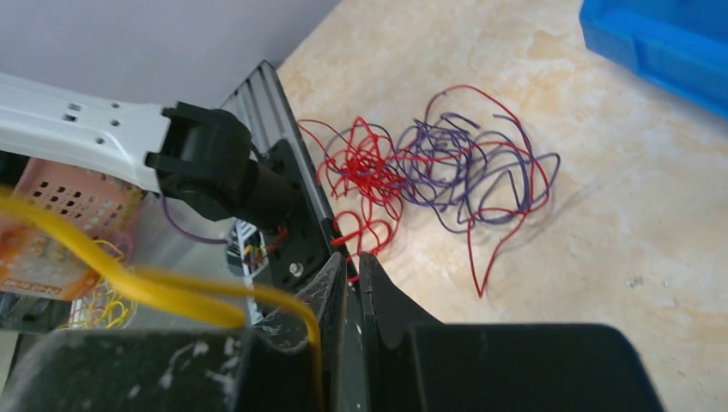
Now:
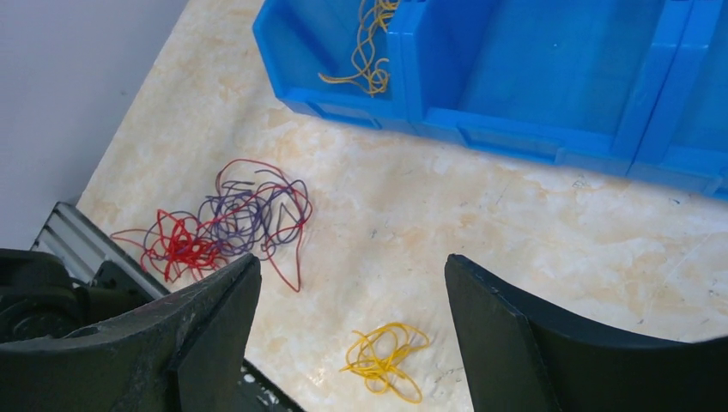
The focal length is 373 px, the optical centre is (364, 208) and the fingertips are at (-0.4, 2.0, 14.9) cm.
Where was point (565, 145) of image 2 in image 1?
out of view
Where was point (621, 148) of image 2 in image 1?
out of view
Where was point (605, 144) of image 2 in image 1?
out of view
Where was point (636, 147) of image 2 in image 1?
out of view
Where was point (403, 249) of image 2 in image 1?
[685, 336]
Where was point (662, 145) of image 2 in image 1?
out of view
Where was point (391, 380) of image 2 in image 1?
out of view
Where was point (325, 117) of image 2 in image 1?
[645, 72]
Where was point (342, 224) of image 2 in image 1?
[584, 240]
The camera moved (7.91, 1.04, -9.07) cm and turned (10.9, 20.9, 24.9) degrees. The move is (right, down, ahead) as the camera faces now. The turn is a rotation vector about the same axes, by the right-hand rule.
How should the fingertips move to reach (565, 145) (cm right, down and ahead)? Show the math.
In image 1: out of view, so can't triangulate
Depth by eye ~ 23.9 cm
Right of the camera = (x - centre x) * depth / focal length = (565 - 364) * 23.9 / 373 = 12.9 cm
Down from the camera = (y - centre y) * depth / focal length = (145 - 208) * 23.9 / 373 = -4.0 cm
From the fingertips = (right, down, depth) - fingertips = (12.9, -4.0, 23.9) - (-0.4, 2.0, 14.9) = (13.3, -6.0, 9.0) cm
If I closed now, would that point be between the fingertips? no
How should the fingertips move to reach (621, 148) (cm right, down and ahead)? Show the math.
In image 1: out of view, so can't triangulate
Depth by eye ~ 21.8 cm
Right of the camera ~ 15.3 cm
Down from the camera ~ -3.5 cm
From the fingertips = (right, down, depth) - fingertips = (15.3, -3.5, 21.8) - (-0.4, 2.0, 14.9) = (15.7, -5.5, 6.9) cm
If I closed now, would that point be between the fingertips? no
